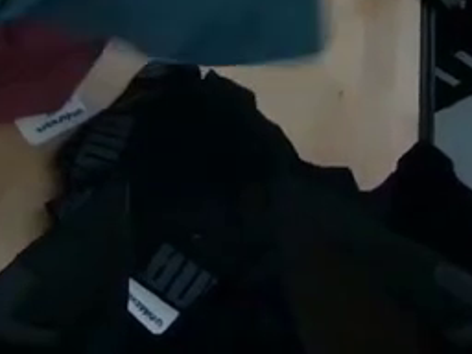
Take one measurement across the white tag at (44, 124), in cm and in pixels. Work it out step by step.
Physical size ≈ 4.8 cm
Edges: (22, 134), (85, 108)
Size in pixels = √((85 − 22)² + (134 − 108)²) = 68 px
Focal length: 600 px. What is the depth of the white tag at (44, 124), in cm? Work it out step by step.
Distance = focal length × physical size / size in pixels = 600 × 4.8 / 68 = 42.4 cm
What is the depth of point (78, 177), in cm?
36.4
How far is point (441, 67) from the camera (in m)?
0.822
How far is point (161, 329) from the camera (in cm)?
33.2
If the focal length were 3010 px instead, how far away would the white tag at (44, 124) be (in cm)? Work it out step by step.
Distance = focal length × physical size / size in pixels = 3010 × 4.8 / 68 = 212.5 cm
